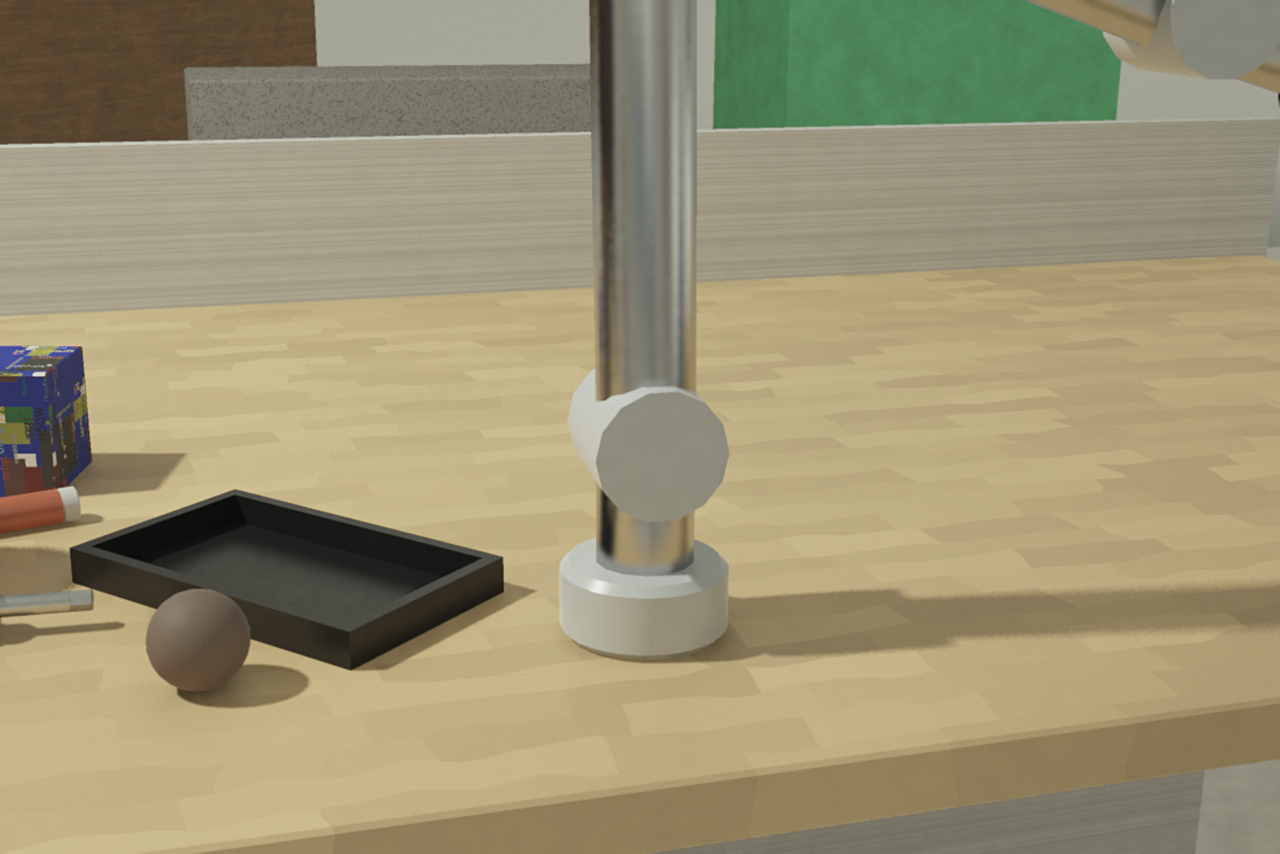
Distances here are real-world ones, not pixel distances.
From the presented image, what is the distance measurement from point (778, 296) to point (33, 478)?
74.3cm

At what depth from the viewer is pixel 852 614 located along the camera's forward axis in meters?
0.783

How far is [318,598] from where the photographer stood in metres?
0.787

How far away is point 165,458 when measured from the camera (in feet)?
3.300

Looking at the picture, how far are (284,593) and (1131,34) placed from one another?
475 millimetres

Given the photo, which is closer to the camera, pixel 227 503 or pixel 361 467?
pixel 227 503

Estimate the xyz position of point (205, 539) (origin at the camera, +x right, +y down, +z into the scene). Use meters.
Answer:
(-0.227, 0.059, 0.863)

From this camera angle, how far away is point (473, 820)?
0.604m

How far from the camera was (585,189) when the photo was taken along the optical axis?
1489mm

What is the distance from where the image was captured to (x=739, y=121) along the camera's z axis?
382.4 centimetres

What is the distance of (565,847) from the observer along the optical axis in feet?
2.030

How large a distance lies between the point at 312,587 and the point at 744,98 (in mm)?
3121

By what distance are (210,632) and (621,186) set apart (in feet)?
0.820

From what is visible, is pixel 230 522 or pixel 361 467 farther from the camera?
pixel 361 467

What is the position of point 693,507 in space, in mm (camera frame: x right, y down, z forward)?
(23, 35, 718)

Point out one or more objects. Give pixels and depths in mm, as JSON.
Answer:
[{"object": "ball", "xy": [198, 640], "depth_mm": 674}]

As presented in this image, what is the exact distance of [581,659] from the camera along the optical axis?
0.731 m

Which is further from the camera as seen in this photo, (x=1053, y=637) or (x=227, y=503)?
(x=227, y=503)
